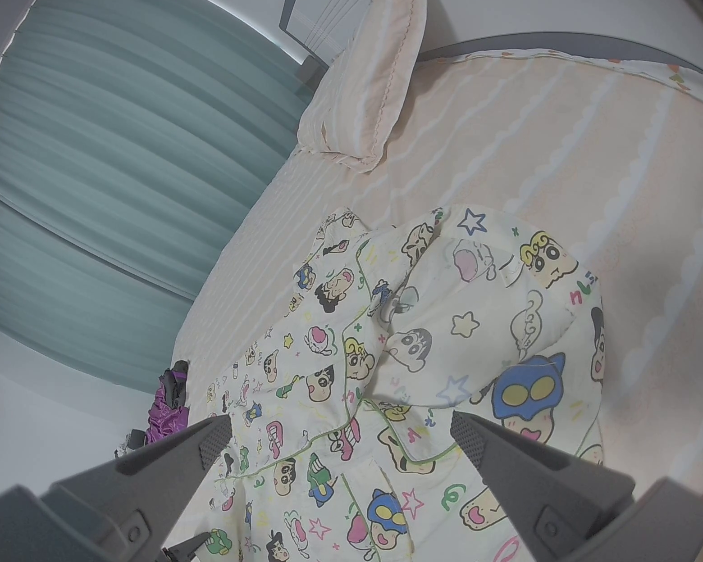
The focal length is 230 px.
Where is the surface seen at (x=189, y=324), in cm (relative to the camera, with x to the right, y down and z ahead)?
(-94.1, 23.7, 114.9)

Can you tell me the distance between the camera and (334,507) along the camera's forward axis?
155mm

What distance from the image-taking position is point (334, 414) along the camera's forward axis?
204 mm

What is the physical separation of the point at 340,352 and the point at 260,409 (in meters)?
0.19

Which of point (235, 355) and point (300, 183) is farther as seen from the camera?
point (300, 183)

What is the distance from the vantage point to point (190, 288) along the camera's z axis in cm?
153.3

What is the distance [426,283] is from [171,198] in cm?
163.3

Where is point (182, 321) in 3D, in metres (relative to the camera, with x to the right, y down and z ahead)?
(-1.416, 0.315, 1.646)

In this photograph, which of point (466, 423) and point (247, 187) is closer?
point (466, 423)

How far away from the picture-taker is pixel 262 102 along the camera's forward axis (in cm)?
116.1

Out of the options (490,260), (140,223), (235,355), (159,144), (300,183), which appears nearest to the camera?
(490,260)

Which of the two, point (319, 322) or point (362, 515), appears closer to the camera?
point (362, 515)

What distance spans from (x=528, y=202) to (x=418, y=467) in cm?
23.7

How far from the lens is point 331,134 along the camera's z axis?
48.2cm

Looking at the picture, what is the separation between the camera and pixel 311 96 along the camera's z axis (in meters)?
1.25

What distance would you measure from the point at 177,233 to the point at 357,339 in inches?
64.43

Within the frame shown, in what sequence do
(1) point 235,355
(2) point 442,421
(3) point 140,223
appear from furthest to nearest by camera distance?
(3) point 140,223, (1) point 235,355, (2) point 442,421

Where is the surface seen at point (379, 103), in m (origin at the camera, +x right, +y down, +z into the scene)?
(0.056, -0.337, 0.386)

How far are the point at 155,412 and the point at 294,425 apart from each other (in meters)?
0.81

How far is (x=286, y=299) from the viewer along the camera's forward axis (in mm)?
396

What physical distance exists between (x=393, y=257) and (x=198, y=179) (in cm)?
150.4

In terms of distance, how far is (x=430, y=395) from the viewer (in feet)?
0.51

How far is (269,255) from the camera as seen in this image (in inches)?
22.58
